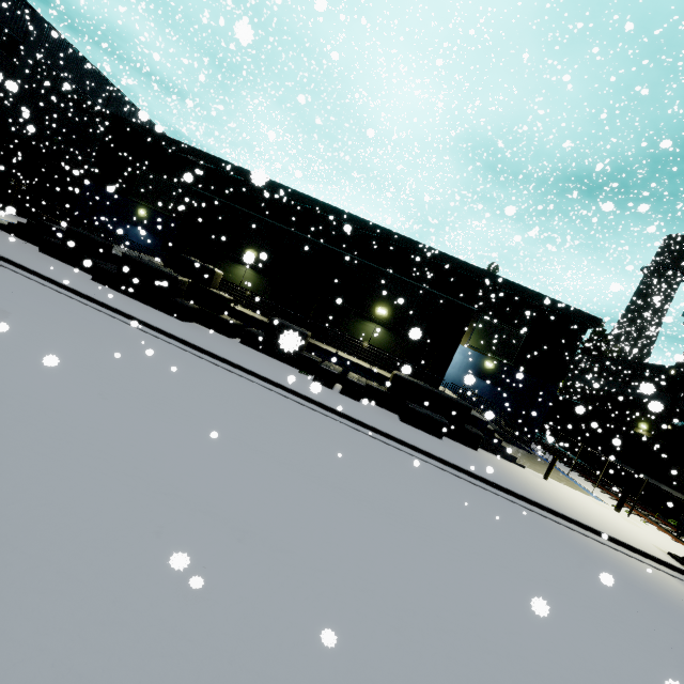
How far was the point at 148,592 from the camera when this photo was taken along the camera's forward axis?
360 cm

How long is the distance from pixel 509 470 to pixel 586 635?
9.29m

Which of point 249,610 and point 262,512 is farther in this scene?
point 262,512

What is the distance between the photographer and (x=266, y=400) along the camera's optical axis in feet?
36.6

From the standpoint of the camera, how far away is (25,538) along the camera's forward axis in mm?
3596

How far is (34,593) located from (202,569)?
1.57 meters

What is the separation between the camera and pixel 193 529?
4.66 m

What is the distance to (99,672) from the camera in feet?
9.20

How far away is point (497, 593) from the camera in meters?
6.24

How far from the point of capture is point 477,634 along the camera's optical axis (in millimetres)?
5043

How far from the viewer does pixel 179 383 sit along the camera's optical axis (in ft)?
30.8

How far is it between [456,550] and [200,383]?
25.8 feet

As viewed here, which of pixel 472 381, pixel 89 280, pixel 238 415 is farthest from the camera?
pixel 89 280

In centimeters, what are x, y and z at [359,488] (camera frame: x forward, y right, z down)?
(791, 41, 340)

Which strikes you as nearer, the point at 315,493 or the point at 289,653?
the point at 289,653

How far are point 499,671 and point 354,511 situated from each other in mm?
3126

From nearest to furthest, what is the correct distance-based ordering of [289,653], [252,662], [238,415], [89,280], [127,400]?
[252,662] → [289,653] → [127,400] → [238,415] → [89,280]

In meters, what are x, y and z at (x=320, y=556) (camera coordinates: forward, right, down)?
(5.21, -0.33, 3.27)

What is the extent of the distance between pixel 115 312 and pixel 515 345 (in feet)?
84.6

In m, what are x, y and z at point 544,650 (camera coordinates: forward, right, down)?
(5.32, 3.15, 4.80)

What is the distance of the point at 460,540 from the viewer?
7.60 metres

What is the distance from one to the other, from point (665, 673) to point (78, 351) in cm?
1387

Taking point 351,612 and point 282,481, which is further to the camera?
point 282,481
